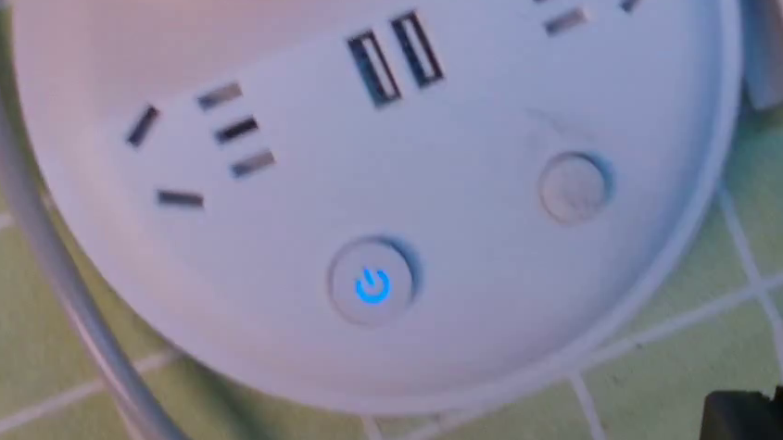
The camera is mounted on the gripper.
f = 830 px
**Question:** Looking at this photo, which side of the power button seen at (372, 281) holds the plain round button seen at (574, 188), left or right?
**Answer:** right

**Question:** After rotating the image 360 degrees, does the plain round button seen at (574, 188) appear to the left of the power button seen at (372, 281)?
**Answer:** no

